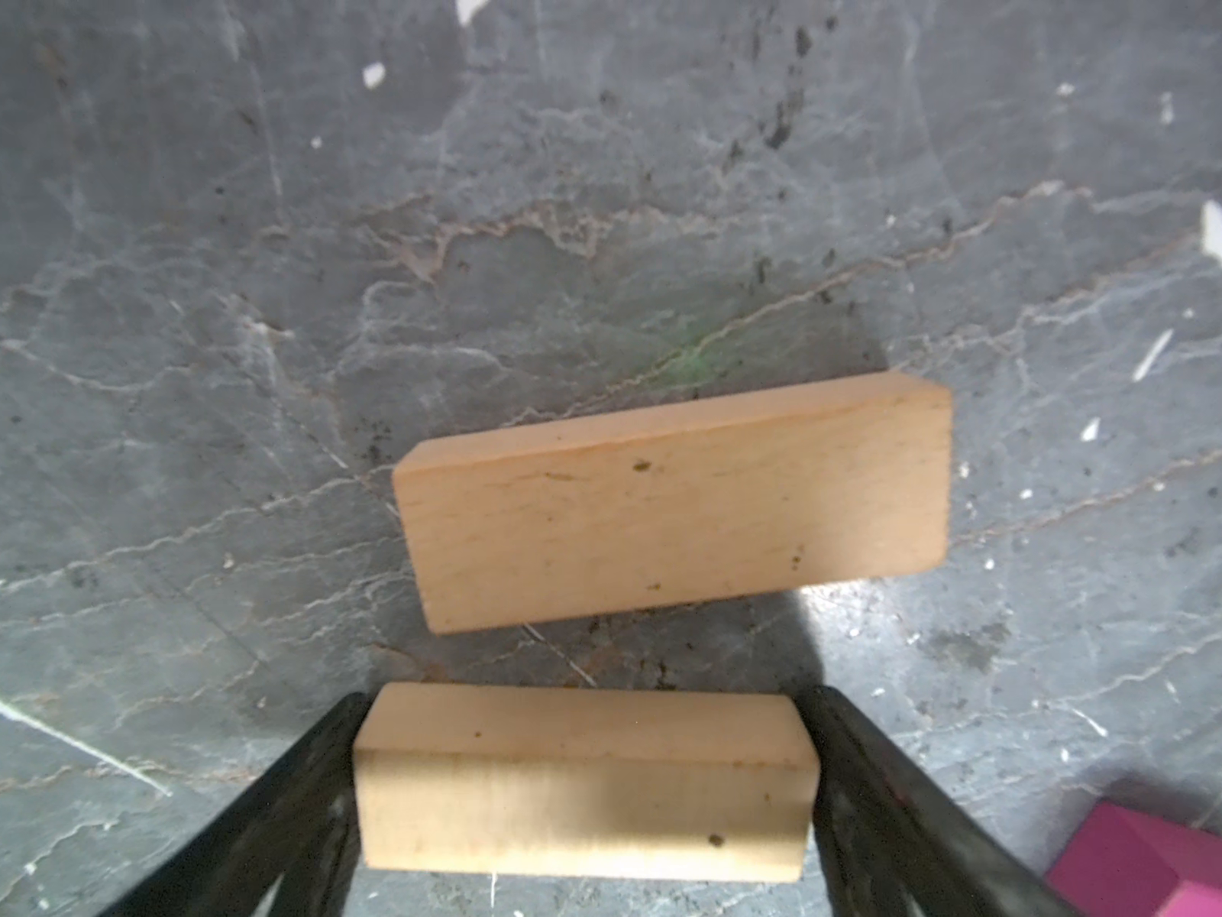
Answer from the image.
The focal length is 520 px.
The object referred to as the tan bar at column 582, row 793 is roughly 0.07 metres long.
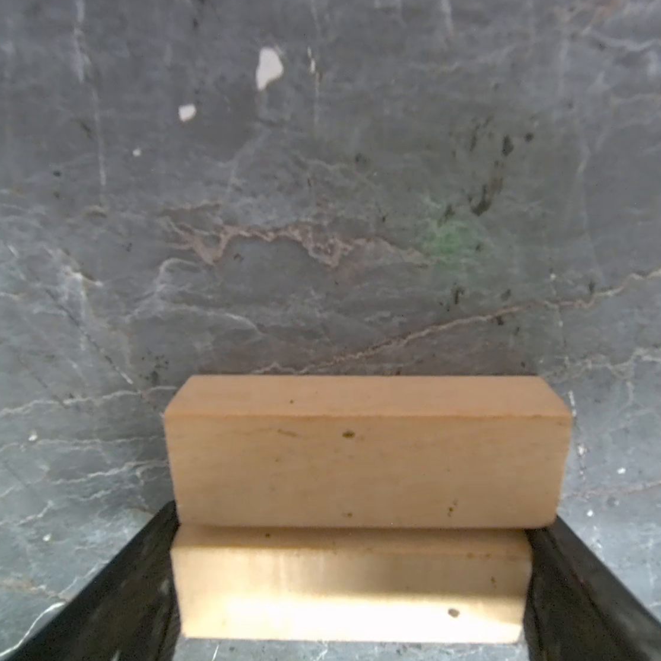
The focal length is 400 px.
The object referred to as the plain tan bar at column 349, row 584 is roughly 0.07 metres long.
